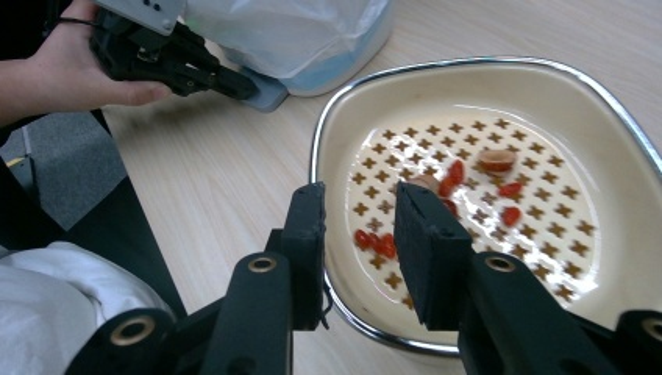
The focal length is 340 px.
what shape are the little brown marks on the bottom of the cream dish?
small crosses, like plus signs
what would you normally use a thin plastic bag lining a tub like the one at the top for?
it's normally used to collect rubbish and keep the container clean.
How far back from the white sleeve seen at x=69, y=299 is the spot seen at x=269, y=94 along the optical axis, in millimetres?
About 80 millimeters
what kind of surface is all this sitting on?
a pale wood-grain tabletop
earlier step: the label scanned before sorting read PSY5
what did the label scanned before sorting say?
PSY5
